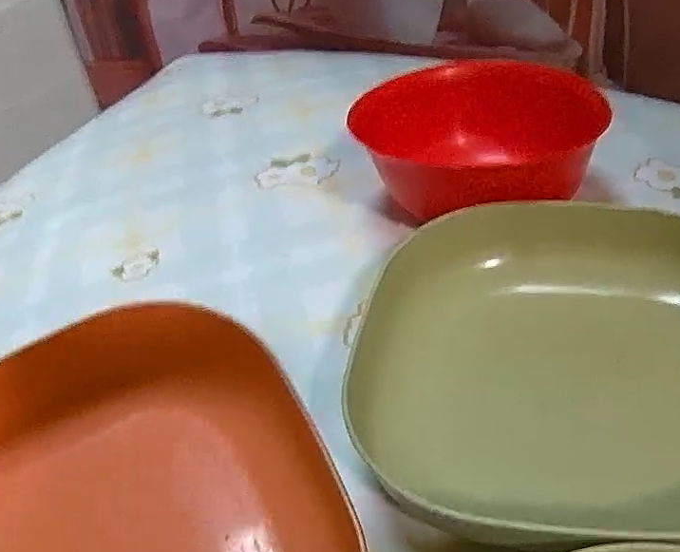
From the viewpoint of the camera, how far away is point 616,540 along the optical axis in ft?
0.534

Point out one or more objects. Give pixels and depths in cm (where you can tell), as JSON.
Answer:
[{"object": "flowered tablecloth", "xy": [156, 208], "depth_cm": 40.5}, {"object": "orange plate", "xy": [119, 454]}]

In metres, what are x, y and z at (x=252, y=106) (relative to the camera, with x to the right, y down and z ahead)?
(-0.062, -0.122, 0.502)

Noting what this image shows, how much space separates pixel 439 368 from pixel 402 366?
1.4 cm

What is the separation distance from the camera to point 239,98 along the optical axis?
0.523 m

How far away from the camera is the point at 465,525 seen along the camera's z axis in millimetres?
178

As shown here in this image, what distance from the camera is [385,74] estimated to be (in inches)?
20.18

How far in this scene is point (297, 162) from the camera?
41.3 cm

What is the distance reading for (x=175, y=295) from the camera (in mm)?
330

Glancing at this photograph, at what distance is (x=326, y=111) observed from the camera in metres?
0.469

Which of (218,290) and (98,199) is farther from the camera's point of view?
(98,199)

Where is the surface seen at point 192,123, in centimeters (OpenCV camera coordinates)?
(-10.5, -11.2, 50.3)

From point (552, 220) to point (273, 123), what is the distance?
0.247 meters

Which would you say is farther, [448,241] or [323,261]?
[323,261]

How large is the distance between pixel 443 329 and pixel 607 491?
88mm

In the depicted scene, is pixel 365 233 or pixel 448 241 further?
pixel 365 233

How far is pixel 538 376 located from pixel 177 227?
0.220 meters

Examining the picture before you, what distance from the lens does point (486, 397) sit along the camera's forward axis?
239 millimetres
